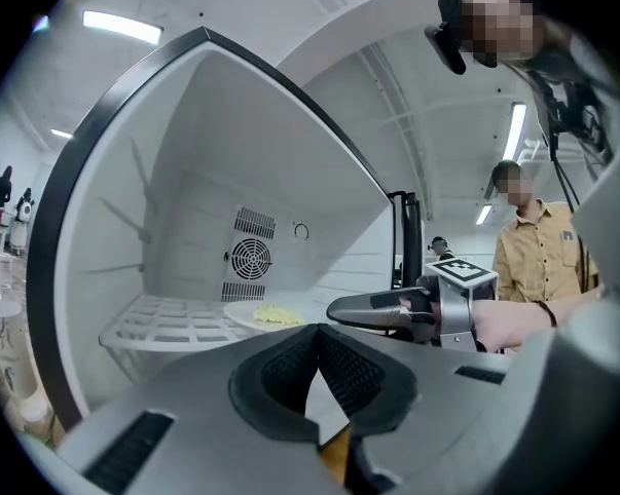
Query: The spot at pixel (x=311, y=372) — depth? Measure in m.
Result: 0.090
Query: Figure out whether the spot at pixel (x=259, y=157) or the spot at pixel (x=250, y=239) is nearer the camera.
Result: spot at pixel (x=259, y=157)
Query: From where the camera stands, is the spot at pixel (x=387, y=144) or the spot at pixel (x=422, y=229) closer?
Result: spot at pixel (x=422, y=229)
Query: How far from the camera would you say the spot at pixel (x=187, y=263) is? Measure in m.
Result: 0.214
